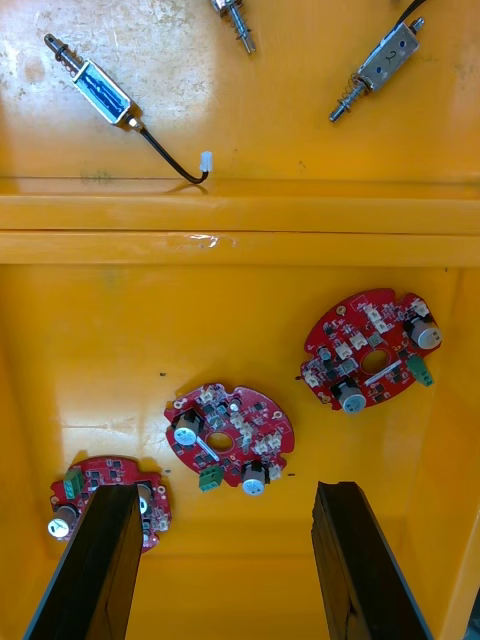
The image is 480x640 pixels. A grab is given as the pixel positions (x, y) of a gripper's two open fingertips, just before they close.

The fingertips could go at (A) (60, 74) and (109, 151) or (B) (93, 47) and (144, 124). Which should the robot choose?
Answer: B

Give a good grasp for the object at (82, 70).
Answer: [[85, 122], [132, 68]]

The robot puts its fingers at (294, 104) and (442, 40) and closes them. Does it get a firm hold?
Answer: Yes

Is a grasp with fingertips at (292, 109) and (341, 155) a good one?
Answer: No

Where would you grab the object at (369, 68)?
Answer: [[341, 52], [387, 105]]

